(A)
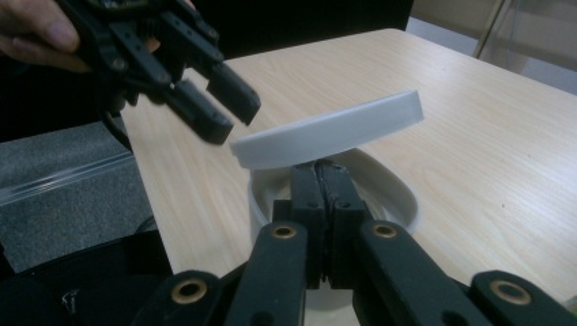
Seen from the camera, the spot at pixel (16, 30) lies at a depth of 18.2 centimetres.
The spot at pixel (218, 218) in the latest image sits 26.1 centimetres from the camera.
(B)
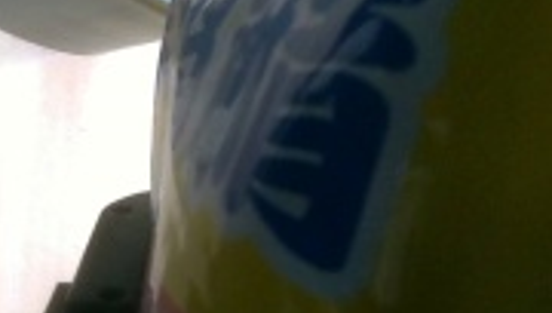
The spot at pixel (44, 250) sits 24.0 centimetres from the camera.
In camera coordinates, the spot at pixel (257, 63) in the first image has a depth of 50.6 centimetres.
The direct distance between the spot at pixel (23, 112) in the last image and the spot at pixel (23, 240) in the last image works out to 4.6 centimetres.
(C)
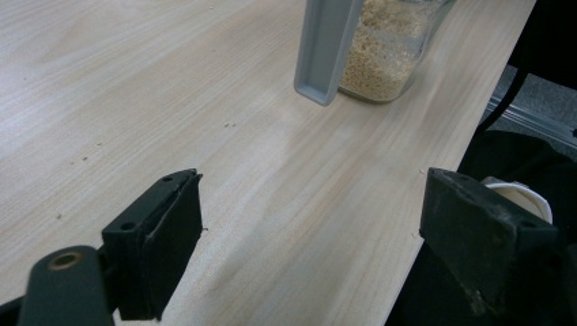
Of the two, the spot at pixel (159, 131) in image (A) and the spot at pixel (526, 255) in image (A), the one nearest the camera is the spot at pixel (526, 255) in image (A).
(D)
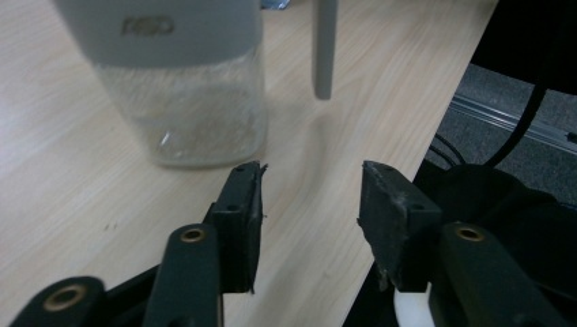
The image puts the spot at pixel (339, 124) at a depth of 18.7 centimetres.
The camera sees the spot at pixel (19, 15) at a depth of 25.0 centimetres.
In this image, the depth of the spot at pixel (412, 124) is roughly 18.9 centimetres.
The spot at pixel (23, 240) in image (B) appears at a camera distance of 23.1 centimetres.
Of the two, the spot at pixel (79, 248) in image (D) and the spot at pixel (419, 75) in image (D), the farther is the spot at pixel (419, 75) in image (D).
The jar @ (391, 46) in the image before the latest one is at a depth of 15.0 centimetres.
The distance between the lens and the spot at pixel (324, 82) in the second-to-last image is 14.4 centimetres.
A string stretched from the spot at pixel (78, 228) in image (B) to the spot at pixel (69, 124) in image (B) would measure 4.1 centimetres.
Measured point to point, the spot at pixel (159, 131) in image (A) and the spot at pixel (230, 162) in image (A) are 10.8 centimetres apart.
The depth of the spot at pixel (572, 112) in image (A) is 40.8 centimetres.
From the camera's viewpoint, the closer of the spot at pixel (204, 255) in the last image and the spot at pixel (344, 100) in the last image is the spot at pixel (204, 255) in the last image.
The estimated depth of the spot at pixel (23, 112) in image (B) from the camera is 23.1 centimetres.
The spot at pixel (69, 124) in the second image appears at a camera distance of 25.2 centimetres.
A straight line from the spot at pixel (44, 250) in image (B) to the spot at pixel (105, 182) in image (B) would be 4.3 centimetres long.
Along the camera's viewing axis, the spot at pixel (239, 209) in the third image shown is 14.0 centimetres out.
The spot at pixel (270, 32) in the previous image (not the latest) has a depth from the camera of 21.9 centimetres.
